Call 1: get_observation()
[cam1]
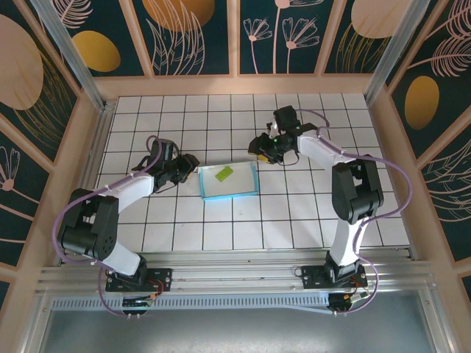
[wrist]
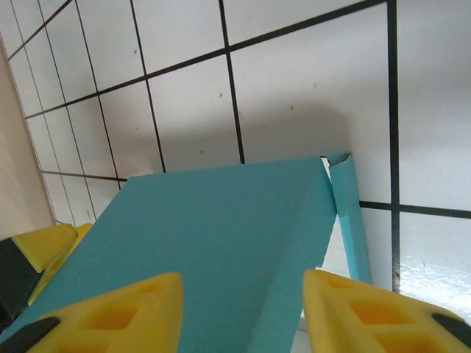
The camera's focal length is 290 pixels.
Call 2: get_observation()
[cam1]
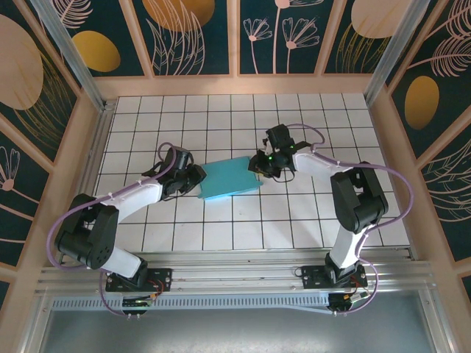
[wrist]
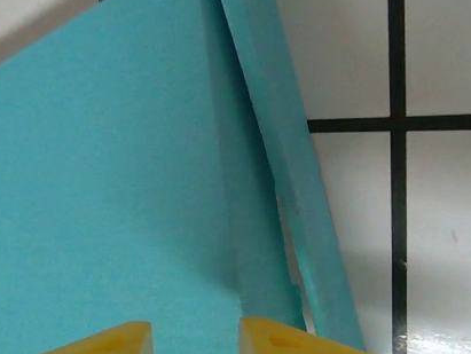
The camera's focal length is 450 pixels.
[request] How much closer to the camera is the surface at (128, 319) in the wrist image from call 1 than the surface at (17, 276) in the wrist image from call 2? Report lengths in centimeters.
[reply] 8.3 centimetres
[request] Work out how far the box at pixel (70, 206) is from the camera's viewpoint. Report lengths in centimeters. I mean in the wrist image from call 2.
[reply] ~13.5 centimetres
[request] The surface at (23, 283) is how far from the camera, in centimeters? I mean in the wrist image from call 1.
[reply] ~20.9 centimetres
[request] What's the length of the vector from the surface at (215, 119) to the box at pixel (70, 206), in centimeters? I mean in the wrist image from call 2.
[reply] ~5.9 centimetres
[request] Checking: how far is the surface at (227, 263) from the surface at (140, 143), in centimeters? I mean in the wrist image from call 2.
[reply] ~3.9 centimetres
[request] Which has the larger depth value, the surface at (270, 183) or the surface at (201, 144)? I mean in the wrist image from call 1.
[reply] the surface at (201, 144)
